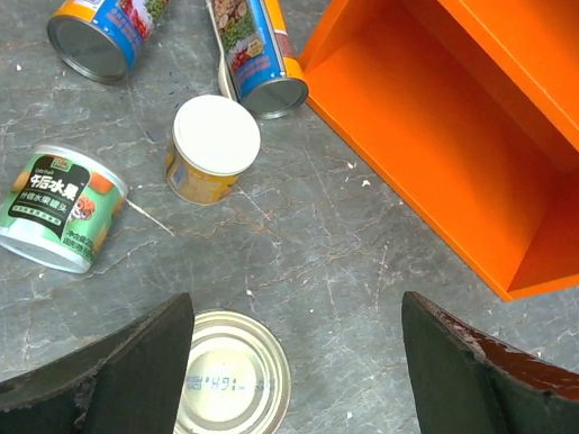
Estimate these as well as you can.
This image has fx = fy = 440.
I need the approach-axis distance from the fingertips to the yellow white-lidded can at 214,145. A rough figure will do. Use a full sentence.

The fingertips would come level with the yellow white-lidded can at 214,145 after a forward move of 7 inches.

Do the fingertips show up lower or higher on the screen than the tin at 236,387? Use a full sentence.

The fingertips are higher in the photo.

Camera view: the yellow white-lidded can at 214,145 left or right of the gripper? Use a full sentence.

The yellow white-lidded can at 214,145 lies to the gripper's left.

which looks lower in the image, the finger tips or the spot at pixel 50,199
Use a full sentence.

The finger tips are lower in the image.

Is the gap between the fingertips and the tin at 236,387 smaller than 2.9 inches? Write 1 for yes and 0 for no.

0

